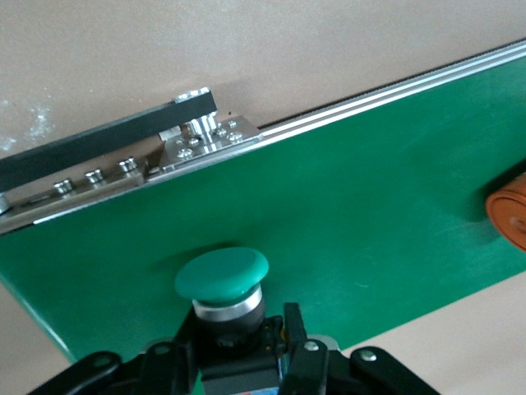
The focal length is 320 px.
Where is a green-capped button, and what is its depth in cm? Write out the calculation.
Position in the image: (216, 277)
Edge pixels: (175, 289), (267, 262)
Apparent size = √((267 - 175)² + (289 - 262)²) = 96 px
Physical size ≈ 4.1 cm
Distance from the camera = focal length · physical size / apparent size = 320 · 4.1 / 96 = 13.7 cm
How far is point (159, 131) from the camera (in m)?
0.15
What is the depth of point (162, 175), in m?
0.14
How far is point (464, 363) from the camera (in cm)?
38.3
